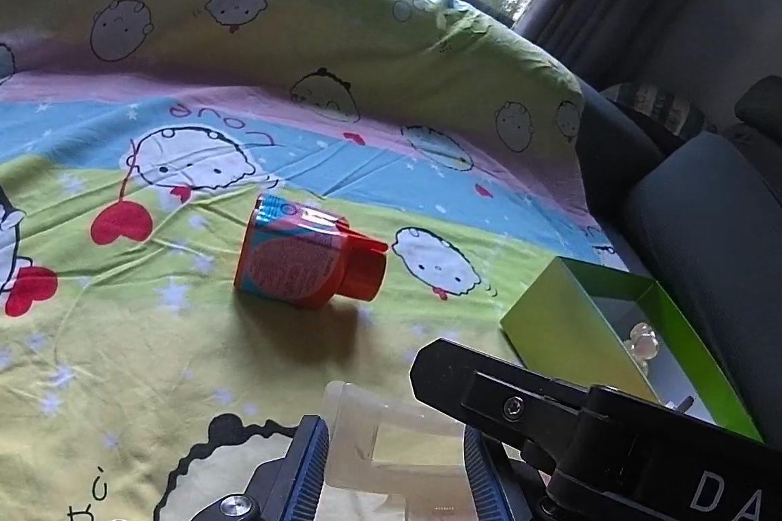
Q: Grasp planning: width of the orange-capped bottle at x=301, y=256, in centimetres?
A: Best guess: 5.5 centimetres.
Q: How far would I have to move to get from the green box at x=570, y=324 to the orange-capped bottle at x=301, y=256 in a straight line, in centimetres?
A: Estimated: 17.5 centimetres.
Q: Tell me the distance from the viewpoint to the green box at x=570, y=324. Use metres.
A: That's 0.262 metres.
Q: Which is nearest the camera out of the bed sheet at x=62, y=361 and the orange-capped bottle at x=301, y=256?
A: The bed sheet, I think.
